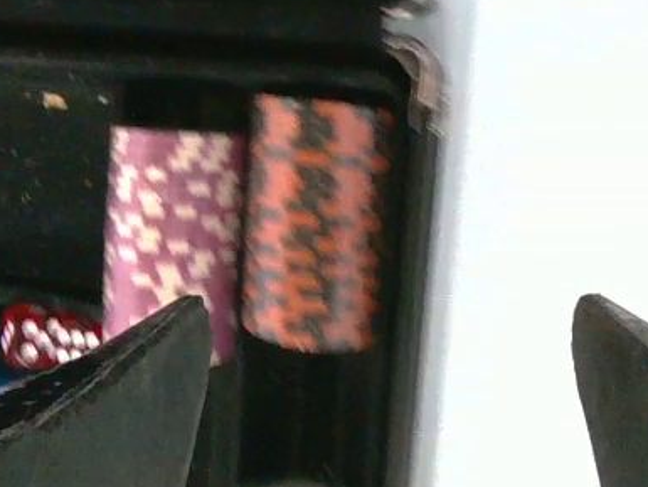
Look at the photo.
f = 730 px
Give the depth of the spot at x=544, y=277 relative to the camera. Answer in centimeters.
22.5 cm

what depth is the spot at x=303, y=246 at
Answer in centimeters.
19.7 cm

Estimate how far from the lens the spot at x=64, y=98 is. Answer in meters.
0.253 m

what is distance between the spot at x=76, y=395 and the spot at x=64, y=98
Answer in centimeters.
17.9 cm

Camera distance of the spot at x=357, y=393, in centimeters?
21.6 cm

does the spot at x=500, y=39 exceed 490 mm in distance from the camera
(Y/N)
N

